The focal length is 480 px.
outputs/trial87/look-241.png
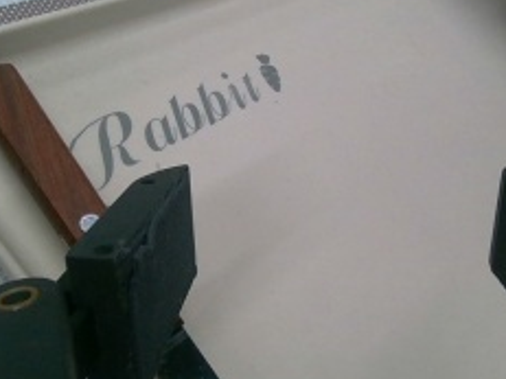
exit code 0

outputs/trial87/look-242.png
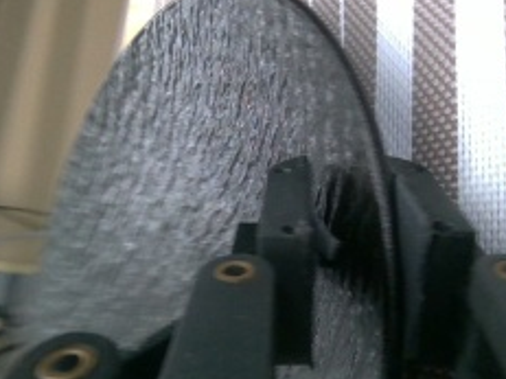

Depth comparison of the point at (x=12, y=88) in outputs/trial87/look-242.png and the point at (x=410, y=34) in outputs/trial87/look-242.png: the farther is the point at (x=12, y=88) in outputs/trial87/look-242.png.
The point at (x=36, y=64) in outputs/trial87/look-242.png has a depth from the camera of 131.3 centimeters.
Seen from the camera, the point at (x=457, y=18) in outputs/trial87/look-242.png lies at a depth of 10.5 centimeters.
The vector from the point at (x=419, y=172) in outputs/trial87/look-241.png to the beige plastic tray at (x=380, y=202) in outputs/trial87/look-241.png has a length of 3.1 centimeters.
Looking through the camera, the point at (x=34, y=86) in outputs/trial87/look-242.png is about 130.9 centimeters away.
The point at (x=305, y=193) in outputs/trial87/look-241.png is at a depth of 18.1 centimeters.
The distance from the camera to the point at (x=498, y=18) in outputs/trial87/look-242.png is 9.6 centimeters.
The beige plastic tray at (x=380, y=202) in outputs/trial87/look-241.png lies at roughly 19.2 centimeters from the camera.
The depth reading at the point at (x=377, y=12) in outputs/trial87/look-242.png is 12.5 centimeters.
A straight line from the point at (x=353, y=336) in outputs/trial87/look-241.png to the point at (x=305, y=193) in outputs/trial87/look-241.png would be 5.5 centimeters long.
